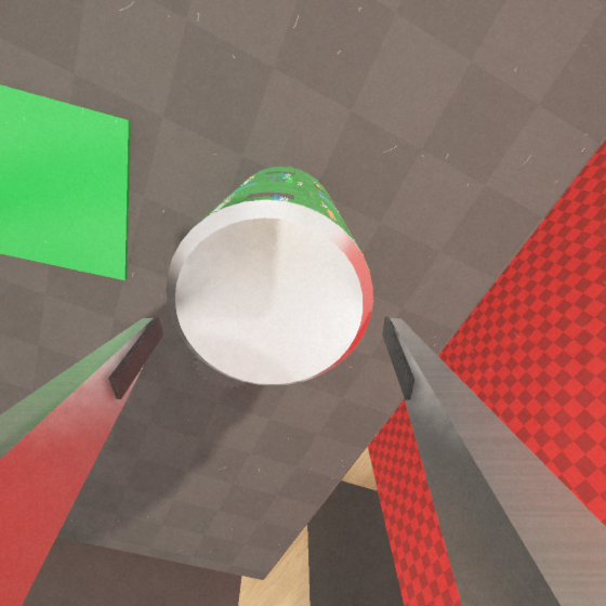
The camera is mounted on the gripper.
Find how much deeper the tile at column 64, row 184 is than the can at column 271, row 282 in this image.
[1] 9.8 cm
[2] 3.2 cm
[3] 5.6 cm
1

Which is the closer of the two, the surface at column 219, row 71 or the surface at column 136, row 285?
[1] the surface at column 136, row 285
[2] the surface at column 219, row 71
2

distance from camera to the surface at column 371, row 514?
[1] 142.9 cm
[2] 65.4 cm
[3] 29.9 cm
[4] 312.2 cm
1

